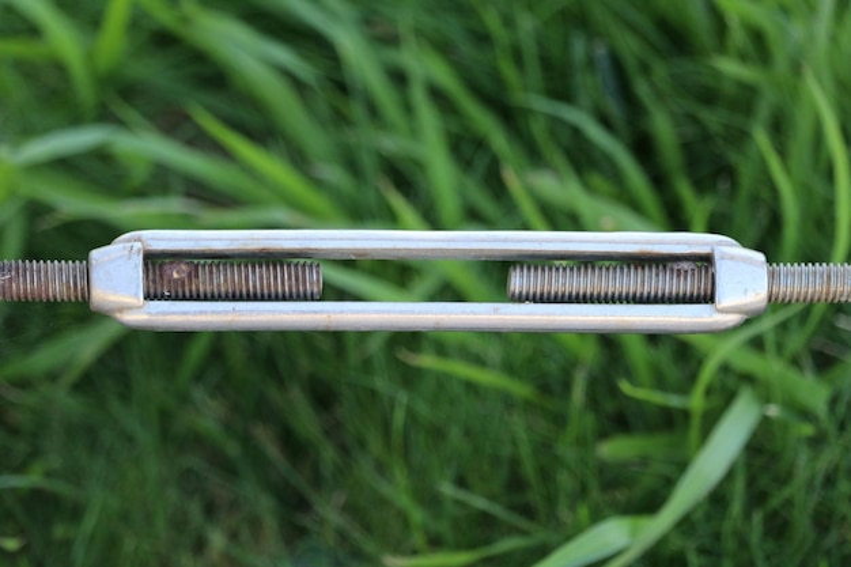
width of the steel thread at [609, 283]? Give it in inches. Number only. 0.3
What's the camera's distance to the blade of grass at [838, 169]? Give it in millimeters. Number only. 478
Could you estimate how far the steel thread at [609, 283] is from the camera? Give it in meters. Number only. 0.364
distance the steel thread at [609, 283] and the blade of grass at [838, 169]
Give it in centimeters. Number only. 13.7
